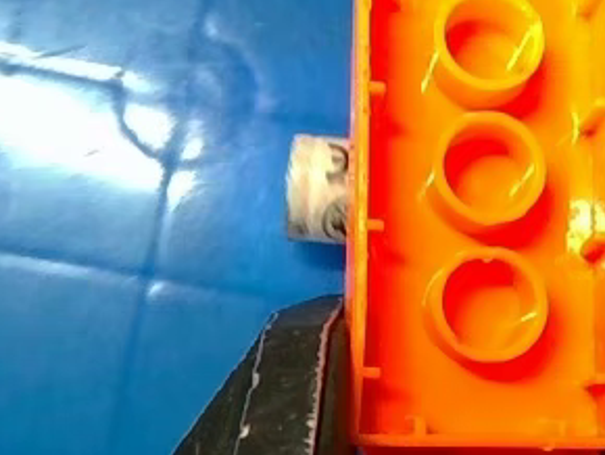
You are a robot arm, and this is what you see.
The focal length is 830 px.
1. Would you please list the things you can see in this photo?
I can see an orange toy block, a small whitish object with dark markings, a black gripper finger and a shiny blue surface.
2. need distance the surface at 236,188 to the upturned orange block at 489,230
It's about 35 mm.
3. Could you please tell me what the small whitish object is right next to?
The upturned orange block.
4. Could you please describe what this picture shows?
An upturned orange toy block with round hollow tubes lies on a shiny blue surface, with a small whitish object with dark markings beside it and a black gripper finger at the bottom edge.
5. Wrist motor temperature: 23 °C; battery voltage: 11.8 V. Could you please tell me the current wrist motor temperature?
The wrist motor temperature is 23 °C.
